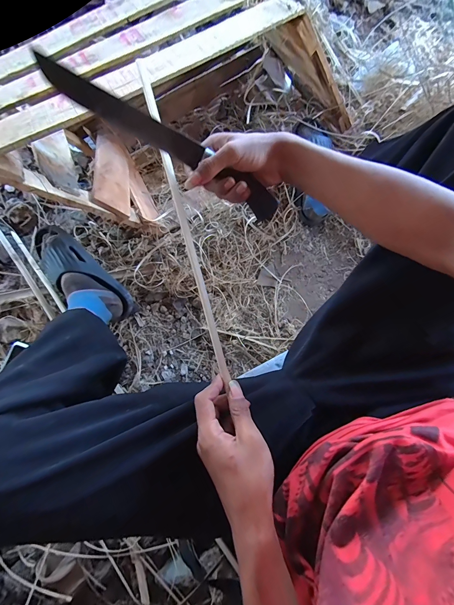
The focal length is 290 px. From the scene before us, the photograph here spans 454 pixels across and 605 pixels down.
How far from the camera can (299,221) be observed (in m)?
0.797

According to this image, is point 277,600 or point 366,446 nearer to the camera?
point 277,600

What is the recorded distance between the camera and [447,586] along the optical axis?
7.42 inches

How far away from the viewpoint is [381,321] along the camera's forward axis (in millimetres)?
376

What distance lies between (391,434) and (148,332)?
1.768 feet

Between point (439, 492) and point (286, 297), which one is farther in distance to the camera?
point (286, 297)

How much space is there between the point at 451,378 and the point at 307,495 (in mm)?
236

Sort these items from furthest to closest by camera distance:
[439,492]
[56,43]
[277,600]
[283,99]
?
[283,99]
[56,43]
[439,492]
[277,600]

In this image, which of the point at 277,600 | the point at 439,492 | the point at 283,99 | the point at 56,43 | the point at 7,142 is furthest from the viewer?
the point at 283,99

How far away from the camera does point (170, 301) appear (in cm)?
71.7

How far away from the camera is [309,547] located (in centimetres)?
29.8

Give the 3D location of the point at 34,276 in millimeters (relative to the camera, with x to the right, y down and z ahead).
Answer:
(-473, -65, 715)

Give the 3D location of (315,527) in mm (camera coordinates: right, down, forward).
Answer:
(91, 231, 299)

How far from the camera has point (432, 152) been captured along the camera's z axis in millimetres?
346

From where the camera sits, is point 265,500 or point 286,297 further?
point 286,297

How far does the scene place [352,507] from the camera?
0.913ft

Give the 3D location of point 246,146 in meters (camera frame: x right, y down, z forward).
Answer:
(0.022, -0.177, 0.329)

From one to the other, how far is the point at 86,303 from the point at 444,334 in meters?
0.621

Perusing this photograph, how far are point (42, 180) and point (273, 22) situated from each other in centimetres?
48.8

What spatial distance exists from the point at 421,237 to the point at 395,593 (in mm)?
308

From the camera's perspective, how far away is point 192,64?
1.581ft

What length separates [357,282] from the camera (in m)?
0.381

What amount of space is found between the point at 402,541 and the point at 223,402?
7.70 inches
